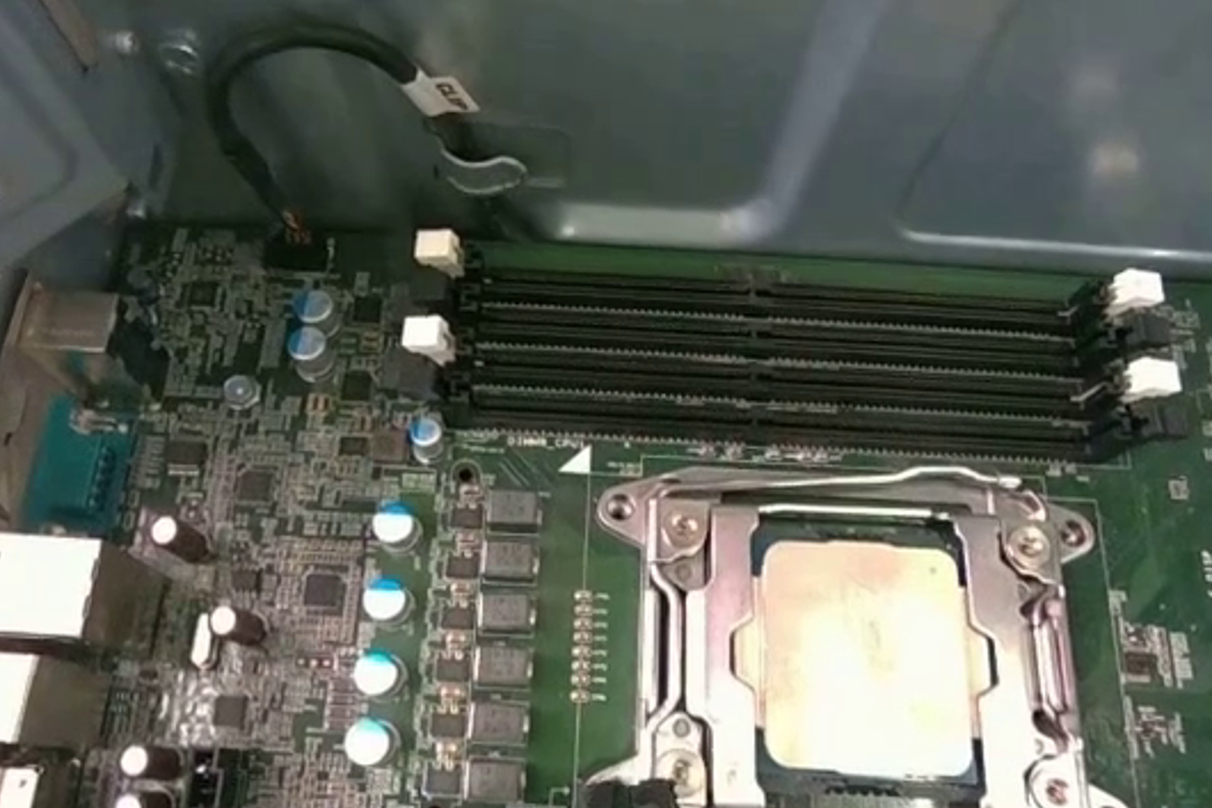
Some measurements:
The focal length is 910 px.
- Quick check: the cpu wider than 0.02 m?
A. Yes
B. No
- A
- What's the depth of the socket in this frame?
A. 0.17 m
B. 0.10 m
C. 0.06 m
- A
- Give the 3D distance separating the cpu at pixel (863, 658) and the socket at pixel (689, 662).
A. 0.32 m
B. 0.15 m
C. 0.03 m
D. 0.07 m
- C
